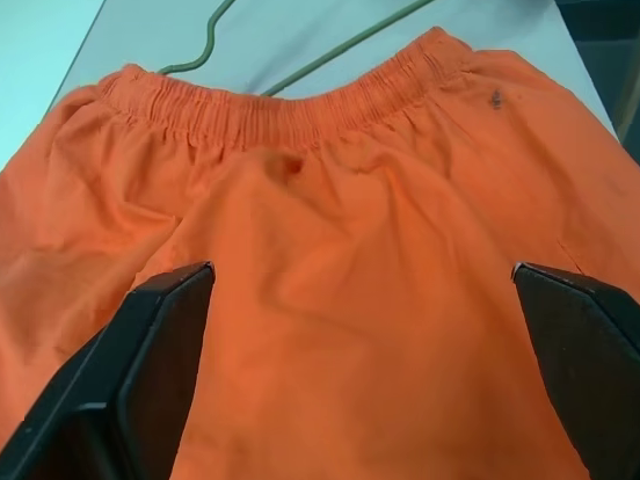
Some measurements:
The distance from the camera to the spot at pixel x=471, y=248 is 184 millimeters.
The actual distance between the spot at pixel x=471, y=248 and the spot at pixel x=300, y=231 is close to 73 millimeters.
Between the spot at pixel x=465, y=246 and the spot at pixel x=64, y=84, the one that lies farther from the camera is the spot at pixel x=64, y=84.
